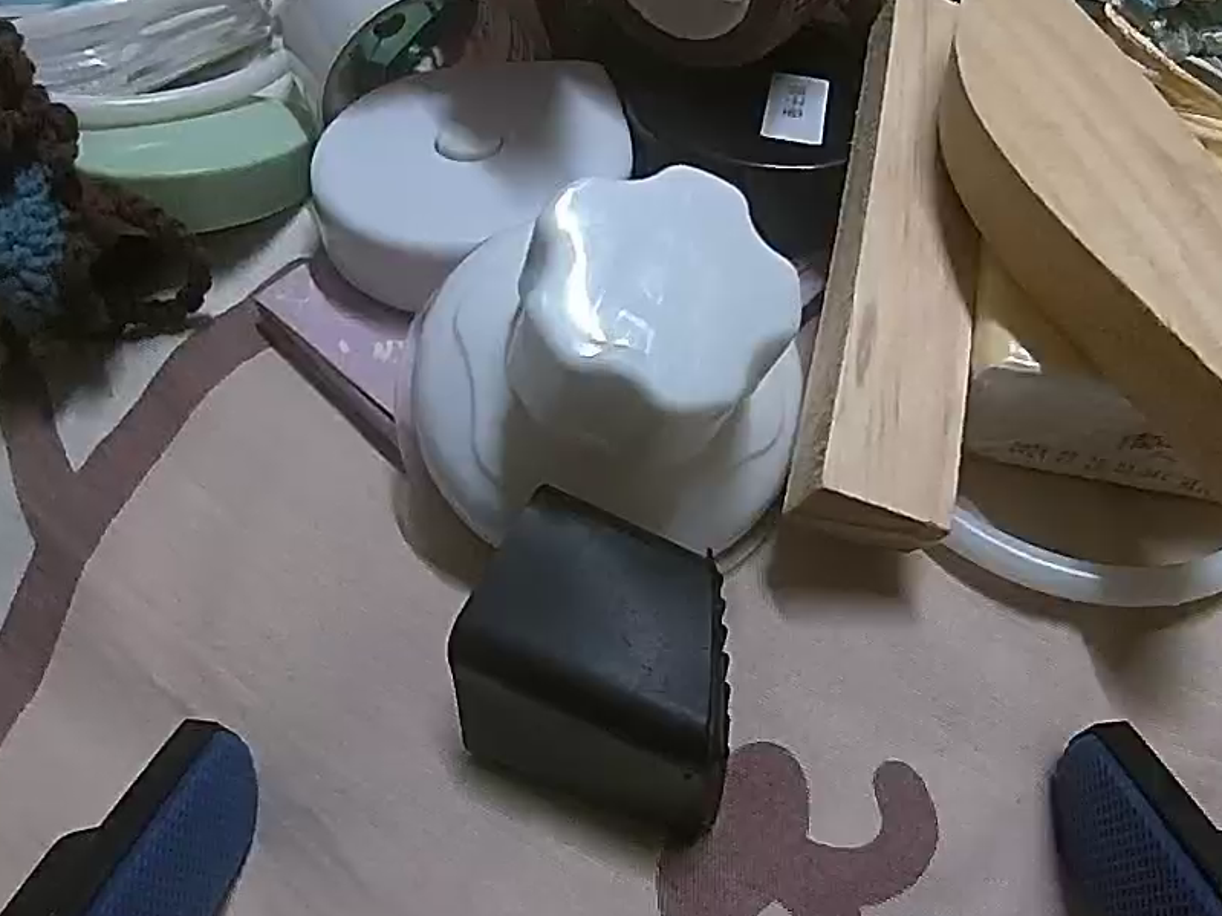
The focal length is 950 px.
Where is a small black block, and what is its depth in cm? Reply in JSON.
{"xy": [589, 662], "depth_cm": 8.7}
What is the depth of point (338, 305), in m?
0.138
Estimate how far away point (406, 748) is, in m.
0.102
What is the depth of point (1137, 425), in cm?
11.0
